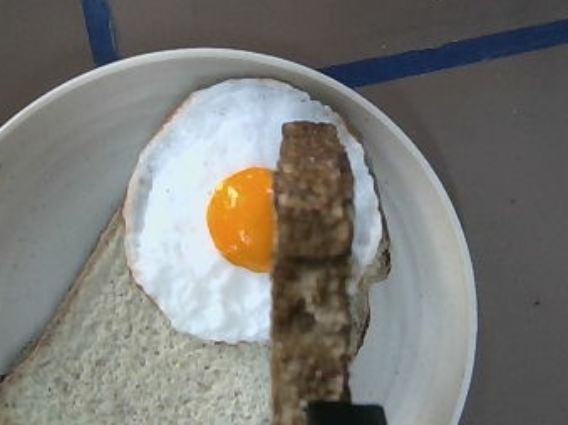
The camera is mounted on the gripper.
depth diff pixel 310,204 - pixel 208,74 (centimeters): -7
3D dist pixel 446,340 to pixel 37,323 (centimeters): 15
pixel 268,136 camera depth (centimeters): 27
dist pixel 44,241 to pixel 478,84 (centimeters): 18
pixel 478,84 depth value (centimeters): 31
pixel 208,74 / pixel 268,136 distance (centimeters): 3
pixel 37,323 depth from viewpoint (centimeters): 28
